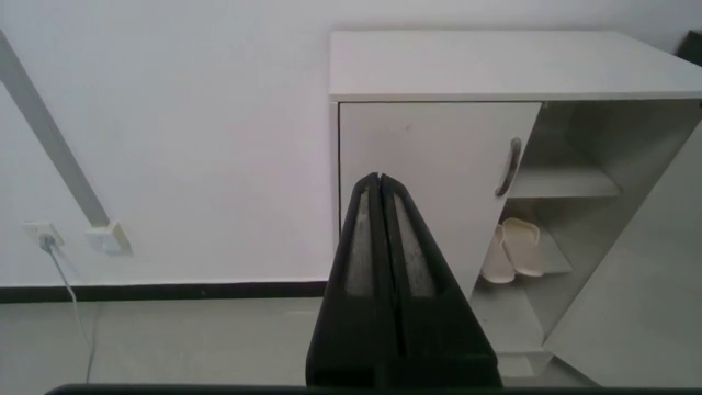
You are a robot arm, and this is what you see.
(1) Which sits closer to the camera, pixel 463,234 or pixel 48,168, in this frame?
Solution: Pixel 463,234
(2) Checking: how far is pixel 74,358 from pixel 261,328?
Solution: 53.3 cm
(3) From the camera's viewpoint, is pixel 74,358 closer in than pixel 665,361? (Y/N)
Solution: N
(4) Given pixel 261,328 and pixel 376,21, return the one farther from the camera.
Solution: Pixel 261,328
